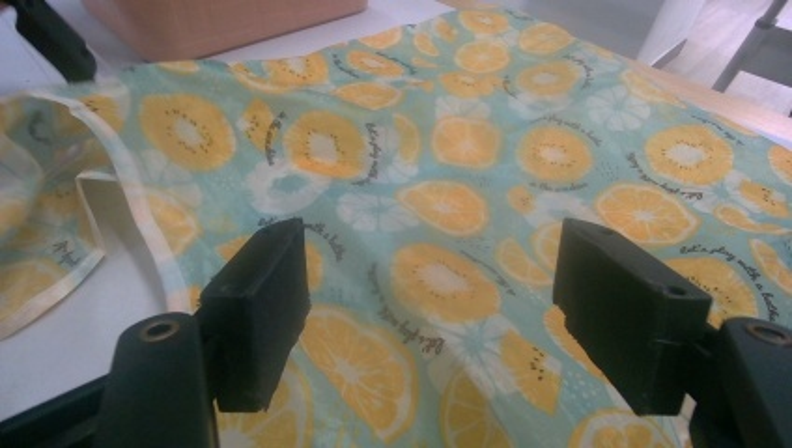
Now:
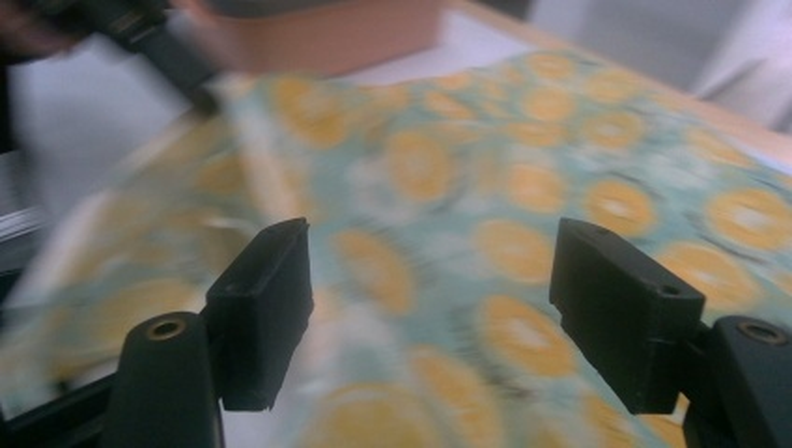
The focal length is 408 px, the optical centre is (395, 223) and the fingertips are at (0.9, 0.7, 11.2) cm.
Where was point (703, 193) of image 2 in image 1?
[640, 133]
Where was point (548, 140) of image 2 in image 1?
[483, 90]
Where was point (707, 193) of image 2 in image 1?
[644, 132]
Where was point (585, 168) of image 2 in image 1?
[522, 117]
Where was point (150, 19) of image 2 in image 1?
out of view
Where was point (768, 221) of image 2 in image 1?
[706, 156]
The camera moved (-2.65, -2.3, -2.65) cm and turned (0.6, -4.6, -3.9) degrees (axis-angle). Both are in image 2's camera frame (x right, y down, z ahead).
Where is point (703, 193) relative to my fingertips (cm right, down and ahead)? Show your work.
Same point in image 1: (640, 133)
Lens distortion: small
With the camera's turn undone = (640, 133) rotated by (-0.6, 4.6, 3.9) degrees = (692, 152)
Shift in y = 152 - 193 = -41 px
Pixels from centre = 152 - 223 = -71 px
Depth = (focal length × move down - pixels from centre × move ahead) / shift = (408 × (-2.3) - (-71) × (-2.65)) / (-41) = (-938.4 - 188.15) / (-41) = -1126.55 / (-41) = 27.5 cm
Right of the camera ≈ 21.0 cm
Down from the camera ≈ -2.1 cm
Offset = (right, down, depth) - fingertips = (21.0, -2.1, 27.5) - (0.9, 0.7, 11.2) = (20.1, -2.8, 16.3) cm
If I closed now, would that point be between the fingertips? no
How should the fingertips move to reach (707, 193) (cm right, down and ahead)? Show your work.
Same point in image 1: (644, 132)
Lens distortion: small
With the camera's turn undone = (644, 132) rotated by (-0.6, 4.6, 3.9) degrees = (697, 151)
Shift in y = 151 - 193 = -42 px
Pixels from centre = 151 - 223 = -72 px
Depth = (focal length × move down - pixels from centre × move ahead) / shift = (408 × (-2.3) - (-72) × (-2.65)) / (-42) = (-938.4 - 190.8) / (-42) = -1129.2 / (-42) = 26.9 cm
Right of the camera ≈ 20.8 cm
Down from the camera ≈ -2.0 cm
Offset = (right, down, depth) - fingertips = (20.8, -2.0, 26.9) - (0.9, 0.7, 11.2) = (19.9, -2.7, 15.7) cm
If I closed now, would that point be between the fingertips? no
